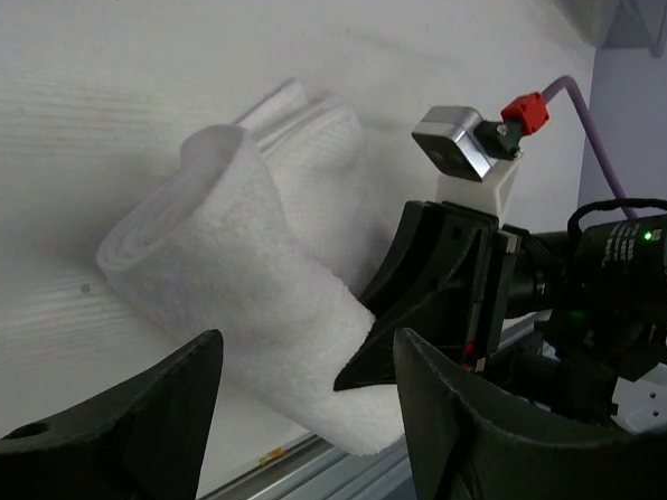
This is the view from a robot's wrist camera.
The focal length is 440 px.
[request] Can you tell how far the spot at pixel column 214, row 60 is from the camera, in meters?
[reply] 0.249 meters
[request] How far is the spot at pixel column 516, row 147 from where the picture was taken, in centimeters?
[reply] 23.8 centimeters
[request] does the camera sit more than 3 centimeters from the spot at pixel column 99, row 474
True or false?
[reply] true
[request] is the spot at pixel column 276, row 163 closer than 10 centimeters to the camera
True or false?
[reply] false
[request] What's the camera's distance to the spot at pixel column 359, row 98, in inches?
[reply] 13.1 inches
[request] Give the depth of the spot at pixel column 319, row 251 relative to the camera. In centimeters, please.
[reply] 32.3 centimeters
